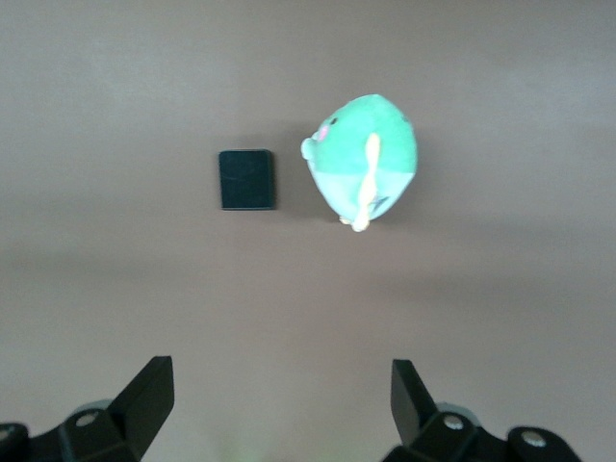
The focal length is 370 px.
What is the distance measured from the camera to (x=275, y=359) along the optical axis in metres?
0.601

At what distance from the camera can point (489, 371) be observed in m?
0.591

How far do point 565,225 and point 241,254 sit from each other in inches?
18.66

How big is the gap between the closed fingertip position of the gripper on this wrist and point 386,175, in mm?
231

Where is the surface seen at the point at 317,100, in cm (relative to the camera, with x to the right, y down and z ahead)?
(0.9, -17.9, 50.3)

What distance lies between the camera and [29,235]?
0.564 m

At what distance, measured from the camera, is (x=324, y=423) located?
0.628 meters

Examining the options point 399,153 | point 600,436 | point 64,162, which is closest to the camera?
point 399,153

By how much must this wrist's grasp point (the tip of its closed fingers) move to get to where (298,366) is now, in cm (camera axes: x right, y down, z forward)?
(-0.8, 15.7, 43.8)

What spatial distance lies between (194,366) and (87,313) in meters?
0.192

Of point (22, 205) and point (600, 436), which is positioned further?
point (600, 436)

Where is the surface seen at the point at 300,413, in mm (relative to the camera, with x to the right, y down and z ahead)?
(-16, 305, 624)

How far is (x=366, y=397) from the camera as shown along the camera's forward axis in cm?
61.2

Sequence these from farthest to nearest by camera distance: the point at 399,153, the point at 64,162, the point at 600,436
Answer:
the point at 600,436 → the point at 64,162 → the point at 399,153

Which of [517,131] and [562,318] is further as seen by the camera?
[562,318]

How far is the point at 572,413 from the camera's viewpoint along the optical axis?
604 millimetres

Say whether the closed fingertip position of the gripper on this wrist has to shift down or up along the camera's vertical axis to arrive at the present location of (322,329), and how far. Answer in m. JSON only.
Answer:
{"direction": "down", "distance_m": 0.093}

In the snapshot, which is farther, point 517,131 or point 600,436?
point 600,436

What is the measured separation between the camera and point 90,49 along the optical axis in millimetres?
497

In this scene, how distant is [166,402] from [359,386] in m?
0.517

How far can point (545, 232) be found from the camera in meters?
0.535

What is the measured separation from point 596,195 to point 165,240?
0.626m

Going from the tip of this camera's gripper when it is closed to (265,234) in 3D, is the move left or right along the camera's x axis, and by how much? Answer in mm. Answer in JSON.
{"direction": "left", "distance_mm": 56}

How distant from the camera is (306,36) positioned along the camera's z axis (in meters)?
0.484

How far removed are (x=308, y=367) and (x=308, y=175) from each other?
30.7 cm

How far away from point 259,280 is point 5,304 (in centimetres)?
41.7

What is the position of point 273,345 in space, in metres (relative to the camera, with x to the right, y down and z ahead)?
(-0.058, 0.180, 0.594)
